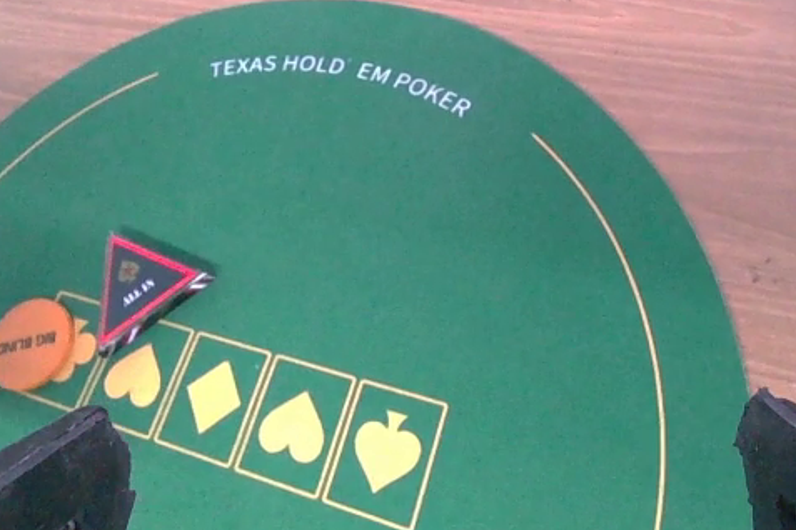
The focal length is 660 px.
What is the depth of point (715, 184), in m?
0.31
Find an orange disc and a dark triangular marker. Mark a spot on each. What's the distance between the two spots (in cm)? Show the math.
Orange disc: at (30, 347), depth ~ 34.1 cm
Dark triangular marker: at (146, 280), depth ~ 33.6 cm
Difference across the image ~ 7.3 cm
Depth difference = 34.1 - 33.6 = 0.5 cm
Total distance = sqrt(difference across the image**2 + depth difference**2) = sqrt(7.3**2 + 0.5**2) = 7.3 cm
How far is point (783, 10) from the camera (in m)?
0.34
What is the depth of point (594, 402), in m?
0.28
